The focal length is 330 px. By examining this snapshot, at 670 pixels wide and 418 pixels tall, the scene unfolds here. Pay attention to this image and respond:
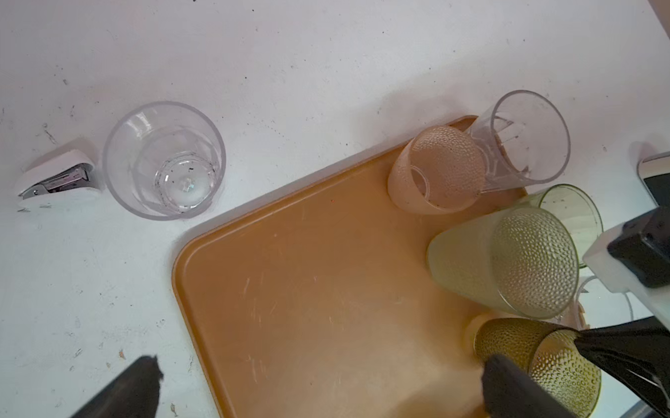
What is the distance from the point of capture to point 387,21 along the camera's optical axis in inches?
15.59

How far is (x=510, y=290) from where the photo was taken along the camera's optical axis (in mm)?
255

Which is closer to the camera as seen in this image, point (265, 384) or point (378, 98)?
point (265, 384)

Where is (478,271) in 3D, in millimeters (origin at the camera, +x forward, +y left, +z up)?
(266, -109, -44)

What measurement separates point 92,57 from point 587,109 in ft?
1.929

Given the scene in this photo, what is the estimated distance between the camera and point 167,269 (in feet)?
1.005

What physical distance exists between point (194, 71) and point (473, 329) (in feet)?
1.265

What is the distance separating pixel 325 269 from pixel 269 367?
9.7cm

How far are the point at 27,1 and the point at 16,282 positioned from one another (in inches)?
9.94

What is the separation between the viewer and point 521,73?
1.420ft

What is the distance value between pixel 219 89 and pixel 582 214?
1.256 ft

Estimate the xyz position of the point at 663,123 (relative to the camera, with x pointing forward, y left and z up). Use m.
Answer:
(0.478, -0.452, 0.113)

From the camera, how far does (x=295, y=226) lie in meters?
0.336

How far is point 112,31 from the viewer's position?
1.046ft

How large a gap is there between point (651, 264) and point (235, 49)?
14.61 inches

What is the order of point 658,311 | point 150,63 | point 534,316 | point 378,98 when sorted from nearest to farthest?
point 658,311 → point 534,316 → point 150,63 → point 378,98

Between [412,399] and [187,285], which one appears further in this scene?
[412,399]

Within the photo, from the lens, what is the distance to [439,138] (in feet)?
1.024

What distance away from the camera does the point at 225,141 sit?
0.333 m

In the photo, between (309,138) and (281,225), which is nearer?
(281,225)

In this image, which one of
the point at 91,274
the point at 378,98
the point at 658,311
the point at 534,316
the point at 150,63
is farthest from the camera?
the point at 378,98

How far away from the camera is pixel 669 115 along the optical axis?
0.482m

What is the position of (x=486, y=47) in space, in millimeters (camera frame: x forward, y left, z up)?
(425, -192, 194)
